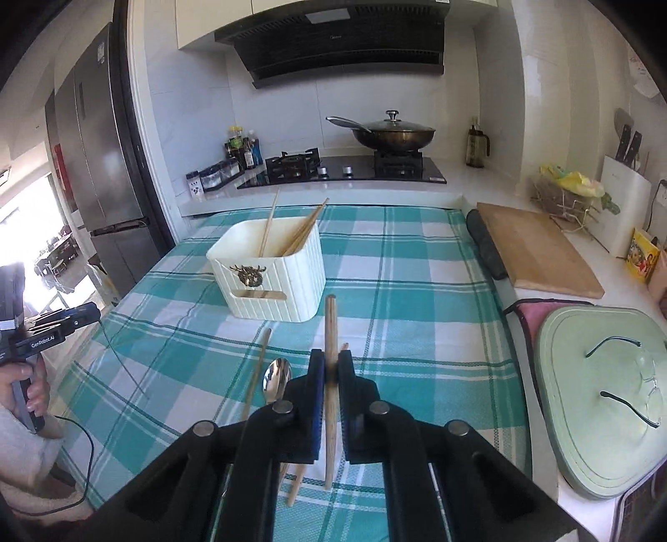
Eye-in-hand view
[request] Report the depth value at the wooden cutting board at (537, 254). Measure in mm.
[reply] 341 millimeters
[request] Between the wooden chopstick at (330, 321) and the wok at (392, 135), how far is it (mm)?
[reply] 806 millimeters
[request] For the dark roll at (485, 250) and the cream utensil box at (270, 277), how much farther from the camera is the first (mm)?
[reply] 72 millimeters
